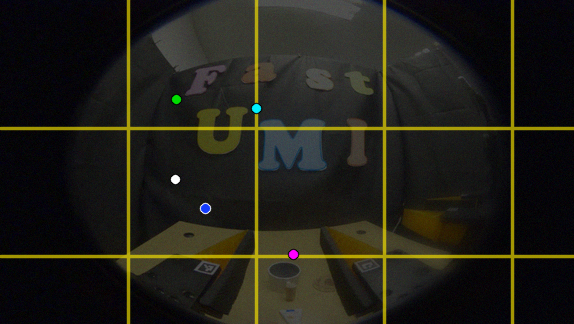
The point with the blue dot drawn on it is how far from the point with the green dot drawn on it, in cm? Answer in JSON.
{"result_cm": 79}
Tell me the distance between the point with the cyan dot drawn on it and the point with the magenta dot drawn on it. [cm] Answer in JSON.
{"result_cm": 74}
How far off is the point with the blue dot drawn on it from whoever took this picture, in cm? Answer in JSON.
{"result_cm": 64}
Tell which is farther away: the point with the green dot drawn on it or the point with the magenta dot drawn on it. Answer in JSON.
{"result": "point with the green dot drawn on it"}
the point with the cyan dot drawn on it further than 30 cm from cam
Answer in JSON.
{"result": true}
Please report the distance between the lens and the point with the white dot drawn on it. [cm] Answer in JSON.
{"result_cm": 63}
